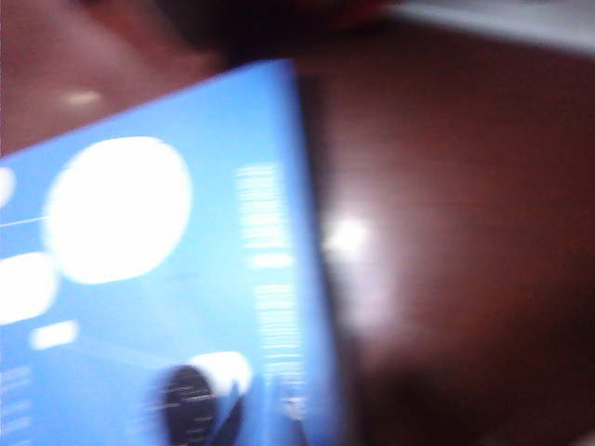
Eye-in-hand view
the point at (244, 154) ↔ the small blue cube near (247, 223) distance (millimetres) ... not found
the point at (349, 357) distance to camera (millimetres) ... 148
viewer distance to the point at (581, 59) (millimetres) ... 135
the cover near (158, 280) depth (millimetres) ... 165
